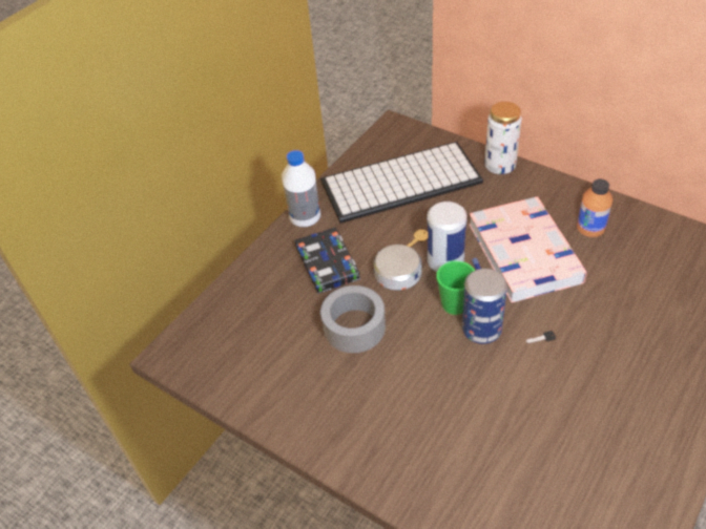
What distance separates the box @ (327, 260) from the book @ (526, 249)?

roughly 1.2 ft

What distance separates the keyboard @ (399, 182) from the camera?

roughly 4.9 ft

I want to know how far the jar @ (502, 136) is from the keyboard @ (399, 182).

roughly 0.7 ft

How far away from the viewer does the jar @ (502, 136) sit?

roughly 4.7 ft

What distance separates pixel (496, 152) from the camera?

roughly 4.8 ft

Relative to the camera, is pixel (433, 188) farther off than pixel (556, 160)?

no

